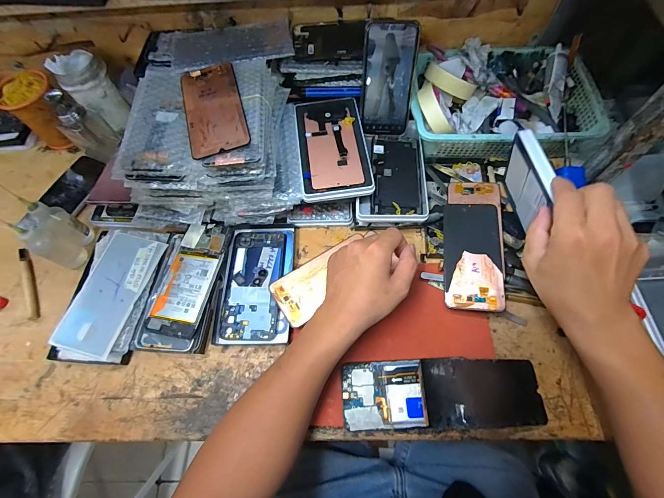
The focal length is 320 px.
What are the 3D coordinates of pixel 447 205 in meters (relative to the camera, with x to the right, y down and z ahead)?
(0.167, -0.062, 0.459)

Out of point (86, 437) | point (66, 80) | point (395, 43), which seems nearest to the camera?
point (86, 437)

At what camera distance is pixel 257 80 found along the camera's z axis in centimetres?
41.7

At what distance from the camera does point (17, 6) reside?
411mm

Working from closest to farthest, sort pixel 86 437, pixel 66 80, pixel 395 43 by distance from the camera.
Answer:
pixel 86 437, pixel 395 43, pixel 66 80

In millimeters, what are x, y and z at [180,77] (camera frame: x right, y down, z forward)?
(-205, -232, 430)

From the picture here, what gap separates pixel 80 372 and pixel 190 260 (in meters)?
0.188

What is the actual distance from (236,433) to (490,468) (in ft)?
1.272

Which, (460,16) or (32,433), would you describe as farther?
(460,16)

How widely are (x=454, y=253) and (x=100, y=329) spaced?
46.6 centimetres

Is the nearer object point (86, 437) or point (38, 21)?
point (86, 437)

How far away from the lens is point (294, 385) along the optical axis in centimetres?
32.2

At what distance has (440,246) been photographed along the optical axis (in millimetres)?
449

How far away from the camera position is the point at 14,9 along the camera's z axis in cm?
41.4

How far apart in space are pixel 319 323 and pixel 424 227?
0.224m

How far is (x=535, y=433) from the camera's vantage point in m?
0.350

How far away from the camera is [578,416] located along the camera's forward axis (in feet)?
1.165

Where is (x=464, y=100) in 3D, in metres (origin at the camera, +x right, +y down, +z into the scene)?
(0.213, -0.238, 0.509)

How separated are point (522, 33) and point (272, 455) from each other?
67.0 cm

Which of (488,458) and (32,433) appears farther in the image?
(488,458)

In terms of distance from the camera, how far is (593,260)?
0.277 metres

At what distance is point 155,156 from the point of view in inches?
15.28

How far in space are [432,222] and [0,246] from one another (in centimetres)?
67.0
